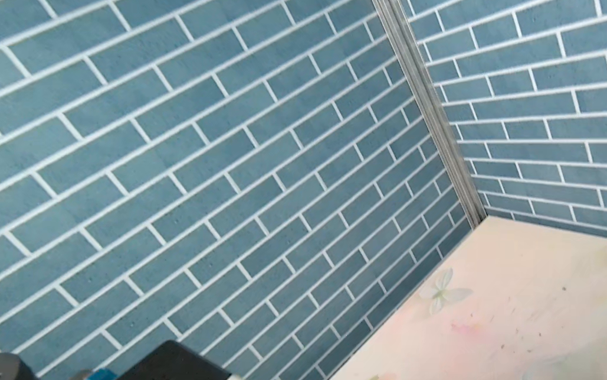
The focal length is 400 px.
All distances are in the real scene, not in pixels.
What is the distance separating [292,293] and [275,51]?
38.7cm

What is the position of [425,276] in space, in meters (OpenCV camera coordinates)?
(0.272, 0.183, 0.843)

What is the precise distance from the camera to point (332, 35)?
72.8cm

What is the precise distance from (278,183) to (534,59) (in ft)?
1.476

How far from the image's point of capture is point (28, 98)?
23.62 inches

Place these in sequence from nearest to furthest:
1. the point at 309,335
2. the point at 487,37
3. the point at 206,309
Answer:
the point at 487,37 → the point at 206,309 → the point at 309,335

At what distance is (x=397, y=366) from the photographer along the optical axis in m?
0.634

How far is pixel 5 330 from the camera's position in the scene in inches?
24.03

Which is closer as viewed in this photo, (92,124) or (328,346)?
(92,124)

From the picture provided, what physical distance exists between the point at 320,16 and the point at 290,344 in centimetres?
54.4

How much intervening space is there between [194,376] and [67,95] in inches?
22.52

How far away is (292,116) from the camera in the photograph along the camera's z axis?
0.715 m

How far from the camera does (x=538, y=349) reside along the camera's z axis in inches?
19.28

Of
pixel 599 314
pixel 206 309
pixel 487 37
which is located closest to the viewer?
pixel 599 314

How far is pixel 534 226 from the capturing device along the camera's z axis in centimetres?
69.7

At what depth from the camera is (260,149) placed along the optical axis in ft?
2.299

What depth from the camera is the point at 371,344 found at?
2.360ft

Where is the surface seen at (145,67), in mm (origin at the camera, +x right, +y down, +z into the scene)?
(-203, -155, 639)

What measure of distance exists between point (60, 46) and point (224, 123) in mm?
201

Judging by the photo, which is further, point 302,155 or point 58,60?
point 302,155

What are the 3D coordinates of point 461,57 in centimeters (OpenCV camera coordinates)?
(27.9, -21.8, 66.9)

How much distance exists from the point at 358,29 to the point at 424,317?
1.664 feet

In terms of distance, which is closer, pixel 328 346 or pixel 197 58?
pixel 197 58
